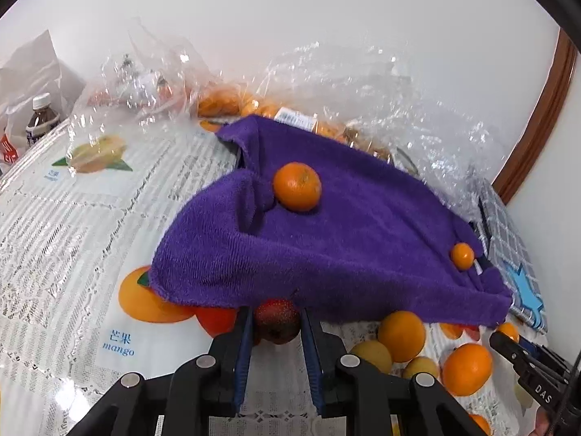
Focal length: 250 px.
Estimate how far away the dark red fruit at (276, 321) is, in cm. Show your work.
Physical span ≈ 2.3 cm
Endpoints: (276, 299), (276, 344)
Apparent span = 344 − 299 = 45 px
Distance = focal length × physical span ÷ apparent span = 250 × 2.3 ÷ 45 = 12.8 cm
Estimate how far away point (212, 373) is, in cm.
7.3
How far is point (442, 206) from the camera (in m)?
0.311
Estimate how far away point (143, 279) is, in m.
0.128
